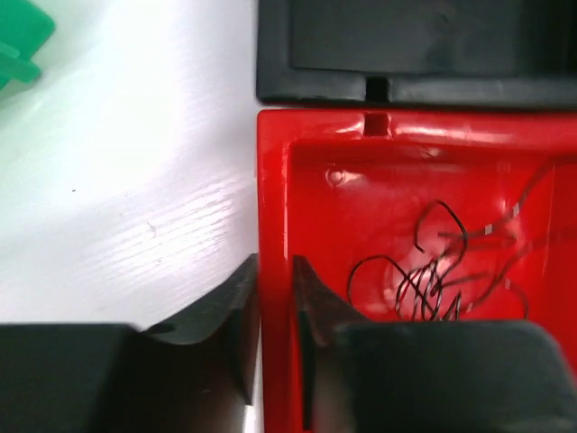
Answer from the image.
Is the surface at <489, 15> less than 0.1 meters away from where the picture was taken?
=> Nope
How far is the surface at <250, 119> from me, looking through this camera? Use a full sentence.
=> The camera is separated from the surface at <250, 119> by 0.173 meters.
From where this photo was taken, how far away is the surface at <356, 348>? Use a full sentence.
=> The surface at <356, 348> lies at roughly 0.032 meters from the camera.
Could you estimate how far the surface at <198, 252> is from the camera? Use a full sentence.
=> The depth of the surface at <198, 252> is 0.180 meters.
